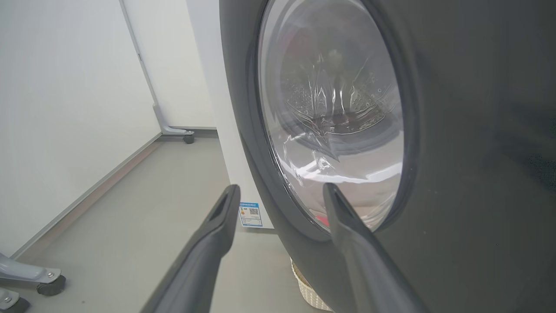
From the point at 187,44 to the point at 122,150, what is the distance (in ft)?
1.756

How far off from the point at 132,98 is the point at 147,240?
0.693m

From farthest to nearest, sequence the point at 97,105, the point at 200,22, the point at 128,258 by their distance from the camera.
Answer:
the point at 97,105
the point at 128,258
the point at 200,22

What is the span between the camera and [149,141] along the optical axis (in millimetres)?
1058

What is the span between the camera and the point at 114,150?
2.839ft

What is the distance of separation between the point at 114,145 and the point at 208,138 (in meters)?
0.392

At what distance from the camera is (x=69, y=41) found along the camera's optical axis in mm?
649

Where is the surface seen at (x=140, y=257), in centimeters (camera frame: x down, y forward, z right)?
(22.9, 52.4, -35.2)

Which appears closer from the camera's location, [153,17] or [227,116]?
[227,116]

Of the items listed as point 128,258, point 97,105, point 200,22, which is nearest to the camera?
point 200,22

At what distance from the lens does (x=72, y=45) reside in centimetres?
66.1

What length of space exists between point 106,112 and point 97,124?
0.205ft

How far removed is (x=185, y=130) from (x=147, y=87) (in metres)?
0.262

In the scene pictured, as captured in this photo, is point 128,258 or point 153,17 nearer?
point 128,258

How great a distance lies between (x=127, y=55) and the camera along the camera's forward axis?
0.874m

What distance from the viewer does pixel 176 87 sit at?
3.279ft

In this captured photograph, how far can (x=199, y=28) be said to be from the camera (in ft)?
1.181

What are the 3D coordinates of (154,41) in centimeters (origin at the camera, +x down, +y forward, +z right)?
(-54.1, 88.7, -53.9)

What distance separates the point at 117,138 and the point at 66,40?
0.376m

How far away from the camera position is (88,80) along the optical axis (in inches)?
28.83

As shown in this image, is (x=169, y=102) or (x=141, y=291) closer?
(x=141, y=291)

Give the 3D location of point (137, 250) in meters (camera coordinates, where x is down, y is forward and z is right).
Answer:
(0.217, 0.537, -0.369)

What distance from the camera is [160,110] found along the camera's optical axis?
108.7cm
